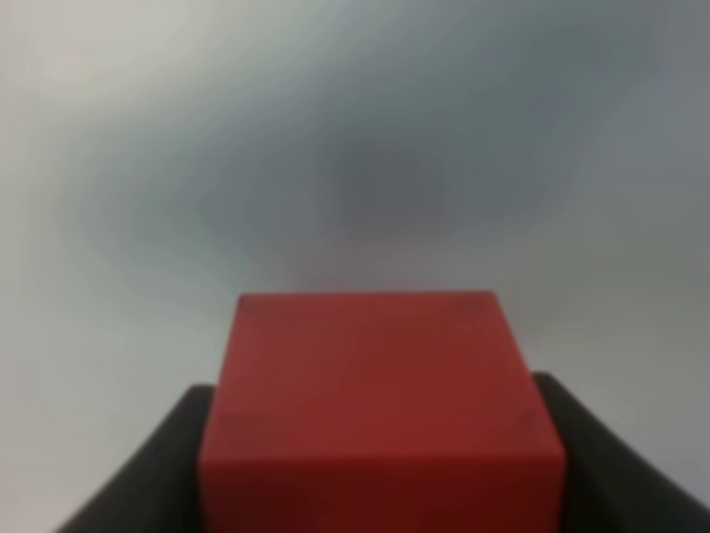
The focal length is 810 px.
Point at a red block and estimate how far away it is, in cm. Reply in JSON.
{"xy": [370, 412], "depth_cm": 11.1}
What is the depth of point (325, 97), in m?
0.152
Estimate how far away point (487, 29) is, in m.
0.148
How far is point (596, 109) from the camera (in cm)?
15.5
